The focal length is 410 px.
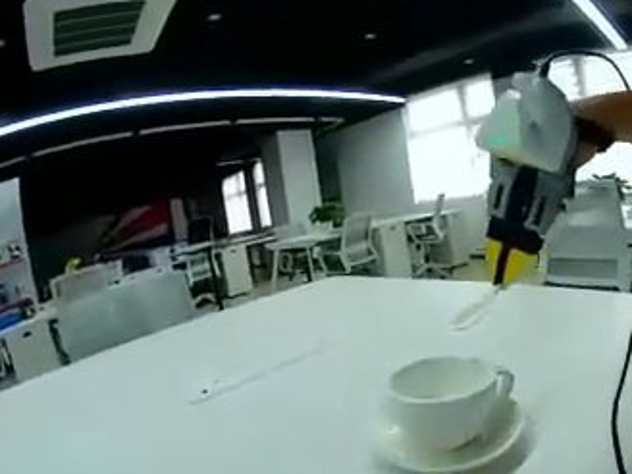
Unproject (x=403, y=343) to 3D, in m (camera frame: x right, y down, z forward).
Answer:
(0.142, 0.174, 0.635)

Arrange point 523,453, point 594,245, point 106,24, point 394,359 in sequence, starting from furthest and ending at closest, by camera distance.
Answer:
point 106,24
point 594,245
point 394,359
point 523,453

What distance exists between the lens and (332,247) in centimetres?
449.1

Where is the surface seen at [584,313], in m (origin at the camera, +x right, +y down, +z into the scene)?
(0.471, 0.118, 0.595)

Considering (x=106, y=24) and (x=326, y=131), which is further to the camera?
(x=326, y=131)

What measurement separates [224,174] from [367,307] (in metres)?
5.58

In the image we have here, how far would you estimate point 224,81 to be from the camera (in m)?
4.11

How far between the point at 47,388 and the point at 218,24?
2.90m

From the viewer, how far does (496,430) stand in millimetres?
305

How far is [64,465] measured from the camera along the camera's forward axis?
408mm

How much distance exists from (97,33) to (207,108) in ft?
9.50

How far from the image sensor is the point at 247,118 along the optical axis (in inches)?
227.31

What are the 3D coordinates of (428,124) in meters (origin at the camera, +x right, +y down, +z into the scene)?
(1.590, -1.714, 5.716)

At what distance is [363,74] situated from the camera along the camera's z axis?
473.2cm

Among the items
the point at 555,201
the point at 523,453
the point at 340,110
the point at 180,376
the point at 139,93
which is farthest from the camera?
the point at 340,110

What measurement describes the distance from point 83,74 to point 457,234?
15.287ft

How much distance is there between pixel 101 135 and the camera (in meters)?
4.64

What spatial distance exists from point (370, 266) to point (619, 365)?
4.09 meters

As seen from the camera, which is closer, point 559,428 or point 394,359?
point 559,428

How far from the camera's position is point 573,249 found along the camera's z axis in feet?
5.54

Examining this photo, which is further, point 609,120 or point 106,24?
point 106,24

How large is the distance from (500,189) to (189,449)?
0.45m

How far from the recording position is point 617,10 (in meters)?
2.61
